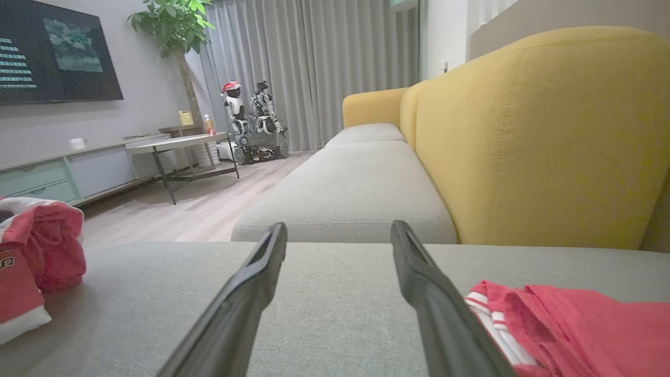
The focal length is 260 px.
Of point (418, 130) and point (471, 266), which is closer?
point (471, 266)

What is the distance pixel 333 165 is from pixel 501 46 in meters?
0.895

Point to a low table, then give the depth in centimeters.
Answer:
(178, 144), 195.6 centimeters

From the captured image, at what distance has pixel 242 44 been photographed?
3.425 m

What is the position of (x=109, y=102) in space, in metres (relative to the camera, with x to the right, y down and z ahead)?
(-2.099, -0.995, 2.323)

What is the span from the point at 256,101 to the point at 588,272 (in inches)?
143.75

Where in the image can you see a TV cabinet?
(63, 173)

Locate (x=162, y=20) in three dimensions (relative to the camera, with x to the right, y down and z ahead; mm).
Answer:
(-1853, -2030, 2661)

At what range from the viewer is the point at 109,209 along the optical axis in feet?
6.814

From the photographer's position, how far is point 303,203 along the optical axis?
67.2 cm

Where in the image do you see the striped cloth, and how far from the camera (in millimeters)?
(576,324), 169 millimeters

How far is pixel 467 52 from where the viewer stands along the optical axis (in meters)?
1.479

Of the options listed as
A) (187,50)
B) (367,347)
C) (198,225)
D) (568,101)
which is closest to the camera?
(367,347)

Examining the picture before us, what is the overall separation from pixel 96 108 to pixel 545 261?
3202 mm

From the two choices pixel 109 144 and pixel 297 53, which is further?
pixel 297 53

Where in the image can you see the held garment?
(36, 251)

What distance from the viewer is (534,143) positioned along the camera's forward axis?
0.413m

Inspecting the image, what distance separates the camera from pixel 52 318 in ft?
1.027

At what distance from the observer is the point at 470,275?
12.23 inches

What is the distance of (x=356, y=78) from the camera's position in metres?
3.411

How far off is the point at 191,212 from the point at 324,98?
2.509 meters
